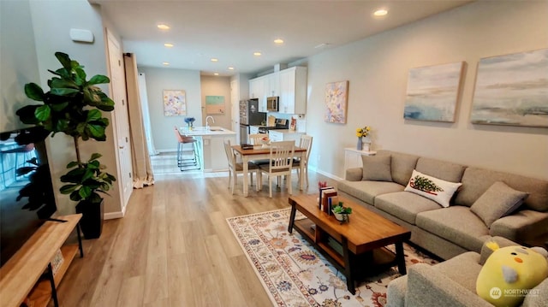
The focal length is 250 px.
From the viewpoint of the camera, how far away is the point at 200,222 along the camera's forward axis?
125 inches

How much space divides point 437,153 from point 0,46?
446 centimetres

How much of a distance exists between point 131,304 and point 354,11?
3.58 m

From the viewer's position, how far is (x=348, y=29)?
3.64 metres

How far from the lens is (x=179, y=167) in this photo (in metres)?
6.06

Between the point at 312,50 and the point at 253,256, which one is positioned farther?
the point at 312,50

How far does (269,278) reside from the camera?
217cm

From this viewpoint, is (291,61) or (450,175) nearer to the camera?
(450,175)

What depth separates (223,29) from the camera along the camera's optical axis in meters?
3.65

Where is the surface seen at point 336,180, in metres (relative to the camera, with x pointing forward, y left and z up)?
(4.95, -1.23, -0.53)

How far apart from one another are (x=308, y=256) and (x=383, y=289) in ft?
2.31

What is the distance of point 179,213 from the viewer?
11.4ft

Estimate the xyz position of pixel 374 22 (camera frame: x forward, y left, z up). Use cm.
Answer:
(336, -133, 174)

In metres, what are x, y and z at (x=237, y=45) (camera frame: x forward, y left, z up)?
(4.61, 0.66, 1.96)

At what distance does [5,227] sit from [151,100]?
22.0 feet

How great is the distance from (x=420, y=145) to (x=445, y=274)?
2237mm

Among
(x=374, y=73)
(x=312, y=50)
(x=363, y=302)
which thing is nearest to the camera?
(x=363, y=302)

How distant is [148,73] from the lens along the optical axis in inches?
293

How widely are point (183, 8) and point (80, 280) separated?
9.50ft

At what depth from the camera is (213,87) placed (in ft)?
30.2

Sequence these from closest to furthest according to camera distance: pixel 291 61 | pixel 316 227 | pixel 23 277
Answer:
pixel 23 277 → pixel 316 227 → pixel 291 61

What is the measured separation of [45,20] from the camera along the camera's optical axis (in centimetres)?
266

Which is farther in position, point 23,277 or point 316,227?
point 316,227
